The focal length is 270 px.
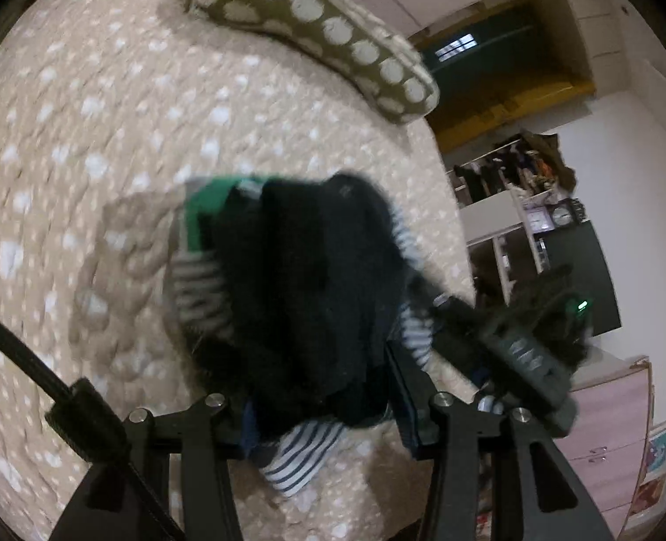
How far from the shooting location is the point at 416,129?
1.600 ft

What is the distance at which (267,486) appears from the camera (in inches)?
4.26

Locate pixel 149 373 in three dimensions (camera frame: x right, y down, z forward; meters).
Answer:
(-0.079, 0.044, 0.090)

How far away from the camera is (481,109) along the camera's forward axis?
1.970 m

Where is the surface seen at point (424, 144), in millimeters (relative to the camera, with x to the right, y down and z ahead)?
(185, -255, 483)

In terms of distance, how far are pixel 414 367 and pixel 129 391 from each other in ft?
0.387

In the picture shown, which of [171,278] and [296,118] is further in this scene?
[296,118]

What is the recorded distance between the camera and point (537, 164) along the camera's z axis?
148.2 centimetres

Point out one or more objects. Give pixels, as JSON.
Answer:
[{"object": "pants", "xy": [315, 298]}, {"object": "pink dresser", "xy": [614, 430]}, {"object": "beige spotted bedspread", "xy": [91, 126]}]

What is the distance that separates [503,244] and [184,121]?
172.0cm

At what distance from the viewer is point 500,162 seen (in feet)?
5.721

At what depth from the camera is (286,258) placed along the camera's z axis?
97 millimetres

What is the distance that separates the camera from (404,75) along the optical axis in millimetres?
296

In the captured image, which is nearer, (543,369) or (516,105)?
(543,369)

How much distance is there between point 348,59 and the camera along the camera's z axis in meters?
0.267

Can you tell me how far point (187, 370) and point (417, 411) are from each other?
0.316 ft

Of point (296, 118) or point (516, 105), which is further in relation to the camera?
point (516, 105)

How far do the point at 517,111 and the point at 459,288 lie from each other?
8.004 feet
